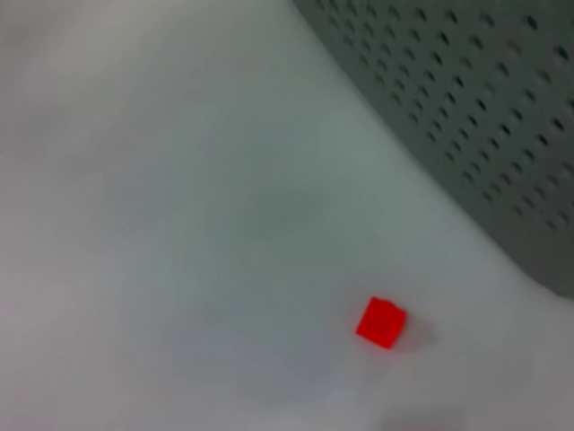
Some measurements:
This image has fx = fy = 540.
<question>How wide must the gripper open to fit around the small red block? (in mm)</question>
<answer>17 mm</answer>
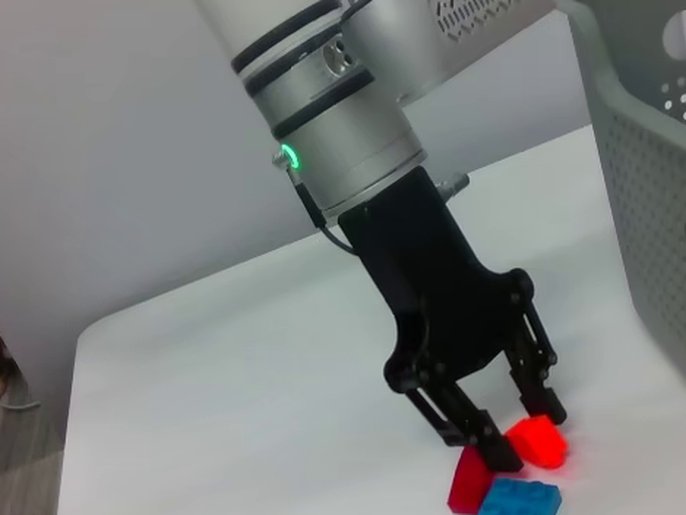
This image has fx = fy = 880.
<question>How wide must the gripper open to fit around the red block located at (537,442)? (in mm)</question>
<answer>22 mm</answer>
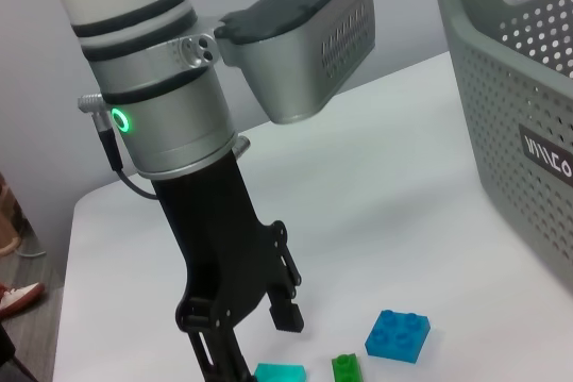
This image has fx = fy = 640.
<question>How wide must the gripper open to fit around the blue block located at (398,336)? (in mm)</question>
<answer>34 mm</answer>
